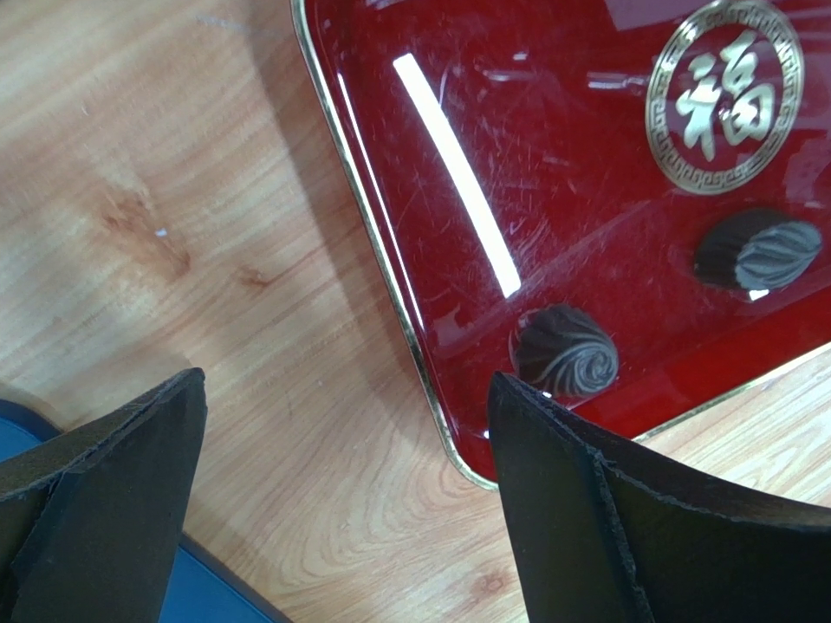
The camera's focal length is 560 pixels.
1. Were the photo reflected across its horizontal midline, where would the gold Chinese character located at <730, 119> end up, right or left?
Right.
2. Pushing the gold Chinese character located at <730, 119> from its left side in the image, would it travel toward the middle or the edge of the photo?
The edge.
